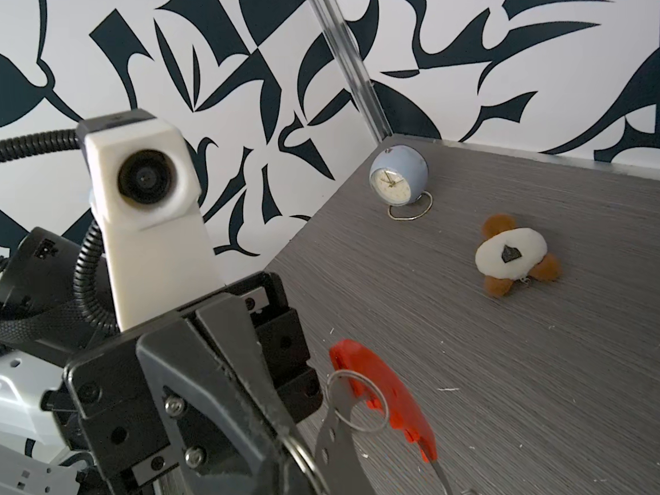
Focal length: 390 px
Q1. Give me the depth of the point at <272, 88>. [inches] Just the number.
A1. 29.1

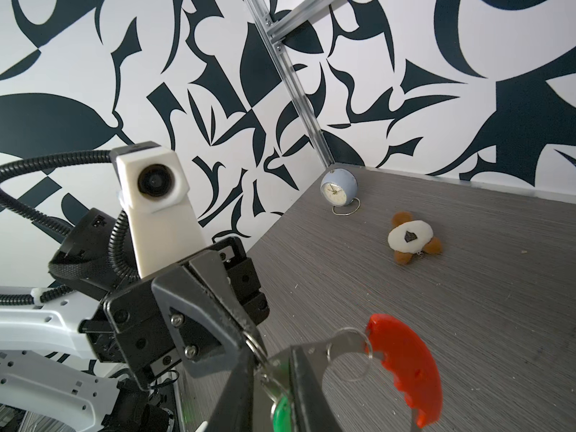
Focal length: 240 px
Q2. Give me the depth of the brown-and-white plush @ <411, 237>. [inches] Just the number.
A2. 18.0

